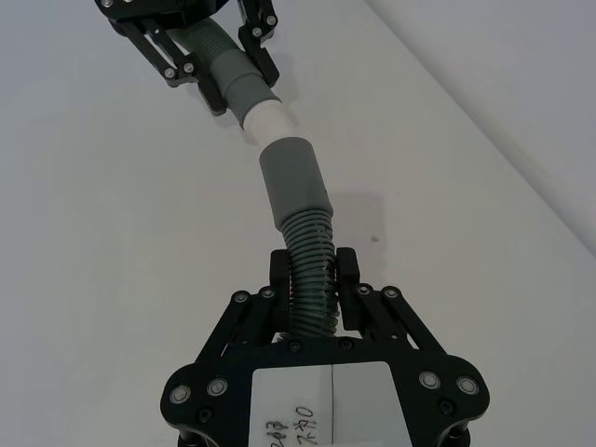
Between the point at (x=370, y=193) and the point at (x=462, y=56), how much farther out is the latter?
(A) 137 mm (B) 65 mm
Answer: (B) 65 mm
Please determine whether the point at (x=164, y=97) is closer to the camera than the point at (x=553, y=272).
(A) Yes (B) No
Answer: (B) No
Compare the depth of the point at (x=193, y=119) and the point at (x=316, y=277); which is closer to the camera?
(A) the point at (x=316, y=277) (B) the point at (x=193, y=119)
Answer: (A) the point at (x=316, y=277)
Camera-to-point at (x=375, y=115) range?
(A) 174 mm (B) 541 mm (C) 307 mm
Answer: (C) 307 mm
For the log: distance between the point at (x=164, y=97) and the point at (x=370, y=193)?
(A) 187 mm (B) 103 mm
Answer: (A) 187 mm
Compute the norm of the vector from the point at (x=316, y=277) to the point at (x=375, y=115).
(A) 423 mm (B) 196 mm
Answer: (B) 196 mm
